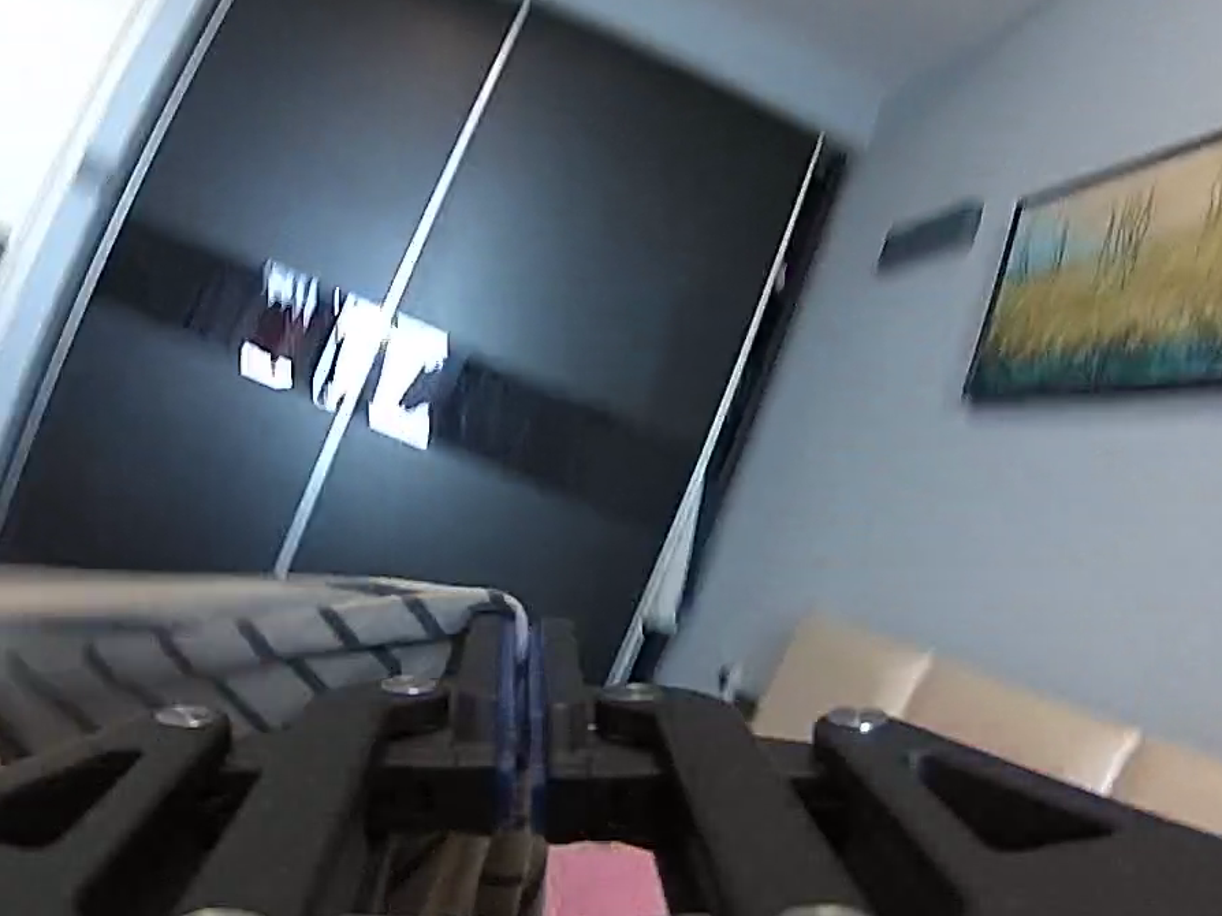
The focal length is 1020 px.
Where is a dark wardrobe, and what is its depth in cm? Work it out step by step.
Position in the image: (425, 293)
Edge pixels: (113, 216), (702, 459)
Span in the image = √((702 − 113)² + (459 − 216)²) = 637 px
Actual span ≈ 150.1 cm
Depth = focal length × actual span ÷ span in the image = 1020 × 150.1 ÷ 637 = 240.3 cm
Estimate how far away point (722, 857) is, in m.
0.07
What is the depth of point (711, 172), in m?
2.44
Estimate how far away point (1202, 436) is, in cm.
106.0
